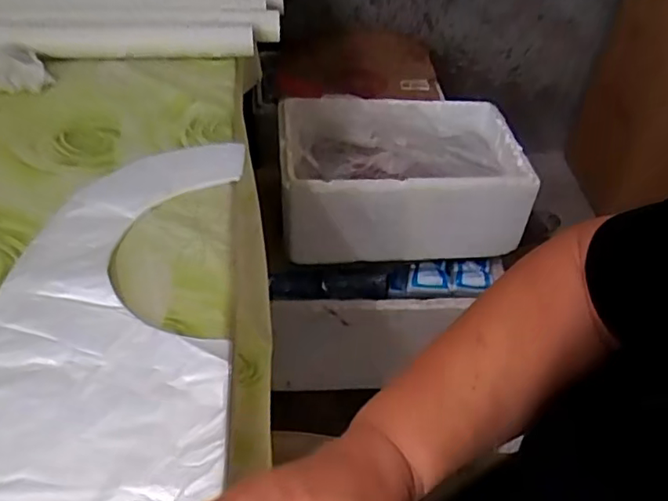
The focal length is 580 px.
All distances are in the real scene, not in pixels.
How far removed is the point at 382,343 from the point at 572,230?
0.663 metres

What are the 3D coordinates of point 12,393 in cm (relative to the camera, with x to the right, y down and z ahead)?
(-22.0, 9.9, 42.0)

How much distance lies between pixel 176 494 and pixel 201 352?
0.103 metres

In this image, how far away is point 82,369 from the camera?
1.425 ft

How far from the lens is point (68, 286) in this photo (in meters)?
0.477

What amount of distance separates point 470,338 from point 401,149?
69.2 centimetres

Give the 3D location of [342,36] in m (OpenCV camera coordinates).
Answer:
(0.023, -0.542, 1.478)

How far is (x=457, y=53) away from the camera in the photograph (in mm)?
1584

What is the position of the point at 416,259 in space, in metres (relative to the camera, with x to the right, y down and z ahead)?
(0.146, 0.015, 1.020)

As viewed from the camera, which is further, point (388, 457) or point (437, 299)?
point (437, 299)

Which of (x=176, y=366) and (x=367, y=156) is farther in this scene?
(x=367, y=156)

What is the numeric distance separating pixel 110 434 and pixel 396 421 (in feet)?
0.642

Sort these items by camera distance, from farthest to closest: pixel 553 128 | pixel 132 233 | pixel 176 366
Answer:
pixel 553 128, pixel 132 233, pixel 176 366

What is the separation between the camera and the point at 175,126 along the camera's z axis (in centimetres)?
63.2

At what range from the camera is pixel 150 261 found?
1.667ft

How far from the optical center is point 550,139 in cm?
187.7

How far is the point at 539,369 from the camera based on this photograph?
0.356 metres

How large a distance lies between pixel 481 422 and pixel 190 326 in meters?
0.236

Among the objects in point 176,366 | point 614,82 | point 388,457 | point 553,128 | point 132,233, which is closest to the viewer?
point 388,457

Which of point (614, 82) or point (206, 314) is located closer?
point (206, 314)

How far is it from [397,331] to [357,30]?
839 mm

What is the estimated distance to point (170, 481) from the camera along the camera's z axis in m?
0.378

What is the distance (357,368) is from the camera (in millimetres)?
1084
